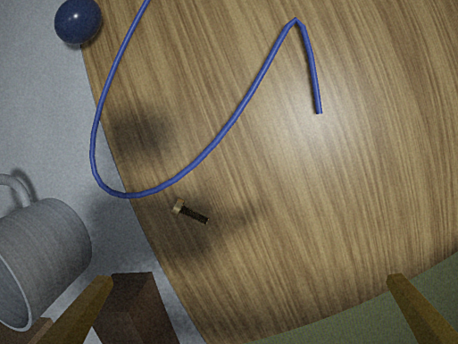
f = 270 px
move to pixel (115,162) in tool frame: 11.5 centimeters left, 0.8 centimeters up and 13.6 centimeters forward
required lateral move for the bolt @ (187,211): left
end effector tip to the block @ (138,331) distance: 15.0 centimeters
